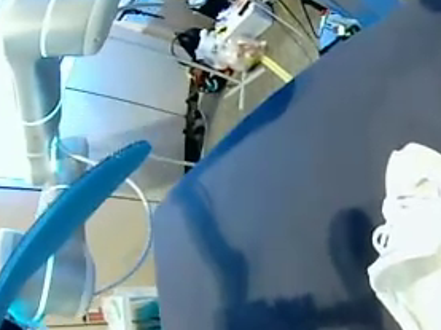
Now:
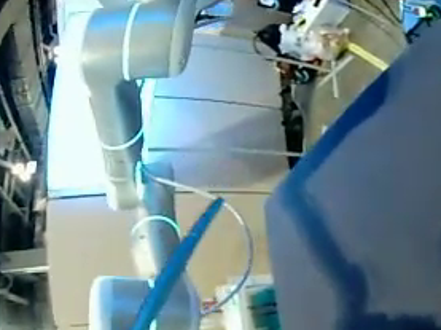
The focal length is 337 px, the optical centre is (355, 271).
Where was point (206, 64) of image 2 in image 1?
[122, 60]
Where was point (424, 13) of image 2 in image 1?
[342, 31]
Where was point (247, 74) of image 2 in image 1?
[159, 76]
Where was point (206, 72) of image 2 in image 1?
[121, 69]
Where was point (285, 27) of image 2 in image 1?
[206, 33]
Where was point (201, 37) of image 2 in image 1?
[124, 31]
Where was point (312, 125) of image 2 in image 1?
[213, 134]
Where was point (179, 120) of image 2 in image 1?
[86, 115]
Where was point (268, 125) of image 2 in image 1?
[170, 131]
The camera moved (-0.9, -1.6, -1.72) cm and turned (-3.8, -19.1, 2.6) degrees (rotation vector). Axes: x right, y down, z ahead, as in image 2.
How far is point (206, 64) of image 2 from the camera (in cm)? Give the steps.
Match in image 1: (122, 60)
Lens distortion: too large to triangulate
Depth by eye ≈ 214.3 cm
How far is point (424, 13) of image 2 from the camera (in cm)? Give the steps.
Match in image 1: (342, 31)
Lens distortion: too large to triangulate
Depth by eye ≈ 95.0 cm
